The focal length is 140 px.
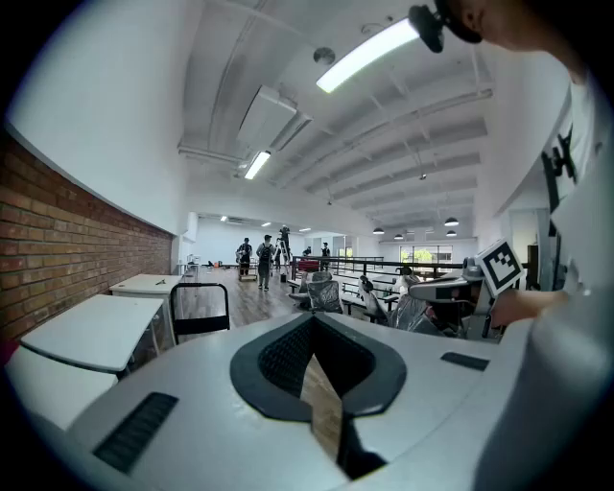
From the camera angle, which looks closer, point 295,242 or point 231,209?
point 231,209

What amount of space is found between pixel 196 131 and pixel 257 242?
486.5 cm

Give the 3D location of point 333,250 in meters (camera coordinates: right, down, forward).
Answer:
(0.914, 0.258, 5.485)

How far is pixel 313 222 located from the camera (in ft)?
18.09

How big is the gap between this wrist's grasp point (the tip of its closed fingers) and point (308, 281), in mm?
2256

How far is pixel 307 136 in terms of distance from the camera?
260.4cm

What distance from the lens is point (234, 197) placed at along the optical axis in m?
3.89

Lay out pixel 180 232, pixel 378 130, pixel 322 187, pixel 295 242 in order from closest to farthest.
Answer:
pixel 378 130
pixel 180 232
pixel 322 187
pixel 295 242

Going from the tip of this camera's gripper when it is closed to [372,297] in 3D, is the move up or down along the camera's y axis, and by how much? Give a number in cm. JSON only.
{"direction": "down", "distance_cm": 63.6}

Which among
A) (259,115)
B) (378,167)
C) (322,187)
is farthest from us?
(322,187)

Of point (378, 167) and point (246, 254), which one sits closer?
point (378, 167)

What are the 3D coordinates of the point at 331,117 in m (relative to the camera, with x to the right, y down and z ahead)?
(0.390, -2.255, 2.082)

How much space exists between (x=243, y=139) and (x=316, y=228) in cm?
414.2

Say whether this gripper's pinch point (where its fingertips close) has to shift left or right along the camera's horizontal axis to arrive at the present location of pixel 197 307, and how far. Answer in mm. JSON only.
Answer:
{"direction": "left", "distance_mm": 2135}

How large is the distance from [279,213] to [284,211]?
200 millimetres

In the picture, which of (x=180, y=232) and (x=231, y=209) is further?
(x=231, y=209)

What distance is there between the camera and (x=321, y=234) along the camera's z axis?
5.53 m

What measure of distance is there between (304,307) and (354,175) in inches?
147.91

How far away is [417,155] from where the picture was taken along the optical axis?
280.3cm

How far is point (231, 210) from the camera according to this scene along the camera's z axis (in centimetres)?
383.9

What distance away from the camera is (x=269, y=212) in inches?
179.42

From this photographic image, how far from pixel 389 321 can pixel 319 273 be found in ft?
4.13

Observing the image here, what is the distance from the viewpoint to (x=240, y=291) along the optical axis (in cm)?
368.4

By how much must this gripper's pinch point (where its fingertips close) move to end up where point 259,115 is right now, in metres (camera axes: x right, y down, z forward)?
(-0.616, -1.624, 1.264)

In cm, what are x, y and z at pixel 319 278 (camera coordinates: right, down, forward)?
(17.2, 56.8, 233.6)

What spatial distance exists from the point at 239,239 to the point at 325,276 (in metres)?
4.90

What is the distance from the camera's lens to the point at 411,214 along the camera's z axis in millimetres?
5552
